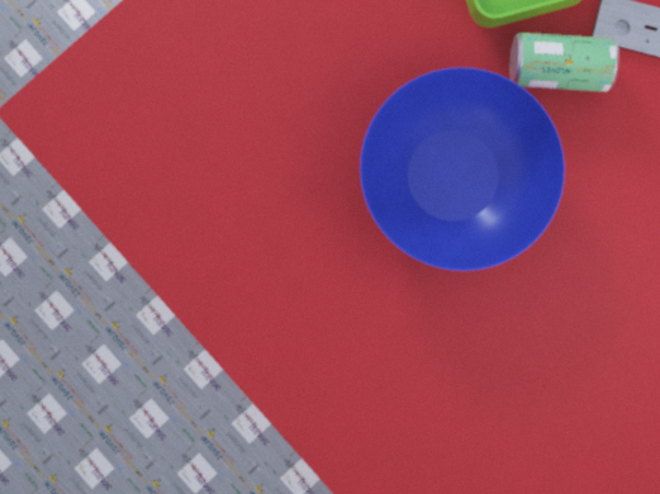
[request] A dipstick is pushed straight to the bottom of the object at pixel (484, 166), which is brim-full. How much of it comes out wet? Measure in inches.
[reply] 3.4
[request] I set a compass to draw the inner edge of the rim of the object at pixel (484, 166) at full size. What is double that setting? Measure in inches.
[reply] 9.2
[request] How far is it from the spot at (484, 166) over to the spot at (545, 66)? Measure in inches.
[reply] 5.7
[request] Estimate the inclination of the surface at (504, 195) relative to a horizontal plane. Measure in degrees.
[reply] 35
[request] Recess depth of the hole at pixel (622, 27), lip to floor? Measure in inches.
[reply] 0.3
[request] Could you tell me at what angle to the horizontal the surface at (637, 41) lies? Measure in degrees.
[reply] 0
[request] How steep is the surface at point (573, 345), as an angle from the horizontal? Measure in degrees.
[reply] 0
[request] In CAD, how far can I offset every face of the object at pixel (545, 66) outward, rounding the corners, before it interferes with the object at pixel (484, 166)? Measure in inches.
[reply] 1.1
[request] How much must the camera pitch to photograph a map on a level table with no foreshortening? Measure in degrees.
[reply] 1
